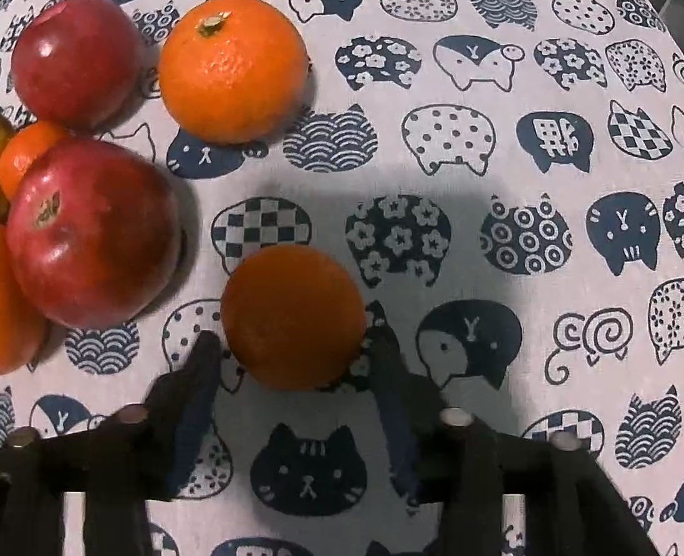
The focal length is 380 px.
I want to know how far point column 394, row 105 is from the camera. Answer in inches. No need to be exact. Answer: 6 in
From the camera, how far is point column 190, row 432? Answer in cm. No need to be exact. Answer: 8 cm
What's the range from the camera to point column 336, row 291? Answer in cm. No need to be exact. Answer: 11 cm
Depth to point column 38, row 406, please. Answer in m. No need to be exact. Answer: 0.13 m
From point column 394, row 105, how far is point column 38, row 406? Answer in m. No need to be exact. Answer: 0.21 m
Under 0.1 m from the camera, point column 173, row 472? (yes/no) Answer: yes
